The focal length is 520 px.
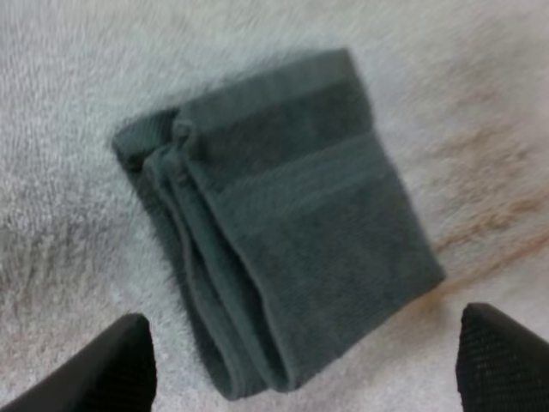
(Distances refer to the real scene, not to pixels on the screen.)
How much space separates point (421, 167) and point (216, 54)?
0.509 ft

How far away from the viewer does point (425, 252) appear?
329 millimetres

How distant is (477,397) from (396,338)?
0.806 ft

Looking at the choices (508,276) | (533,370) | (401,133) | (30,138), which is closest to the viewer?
(533,370)

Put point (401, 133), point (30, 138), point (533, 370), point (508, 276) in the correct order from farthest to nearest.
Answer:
point (508, 276) > point (401, 133) > point (30, 138) > point (533, 370)

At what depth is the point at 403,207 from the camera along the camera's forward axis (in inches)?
12.83

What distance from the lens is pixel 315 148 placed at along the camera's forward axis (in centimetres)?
29.5

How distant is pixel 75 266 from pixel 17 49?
10.0 cm

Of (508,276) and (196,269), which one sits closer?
(196,269)

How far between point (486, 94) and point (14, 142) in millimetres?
315

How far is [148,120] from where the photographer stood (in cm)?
25.8

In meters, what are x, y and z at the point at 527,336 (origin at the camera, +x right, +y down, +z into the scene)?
(0.038, 0.019, 0.082)

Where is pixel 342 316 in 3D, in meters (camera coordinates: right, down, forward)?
(0.032, 0.056, 0.291)

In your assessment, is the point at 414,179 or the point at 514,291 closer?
the point at 414,179

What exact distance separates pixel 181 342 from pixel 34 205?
9.5 centimetres

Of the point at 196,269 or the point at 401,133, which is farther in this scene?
the point at 401,133

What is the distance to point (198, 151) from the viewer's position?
0.852ft

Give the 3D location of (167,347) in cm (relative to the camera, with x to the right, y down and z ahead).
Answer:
(-5.8, 6.5, 25.9)

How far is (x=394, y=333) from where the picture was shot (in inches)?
13.08

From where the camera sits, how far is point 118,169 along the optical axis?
251 mm

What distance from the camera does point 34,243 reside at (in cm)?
23.1

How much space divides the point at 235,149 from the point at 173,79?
4.7 cm

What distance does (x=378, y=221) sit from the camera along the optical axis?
312 mm
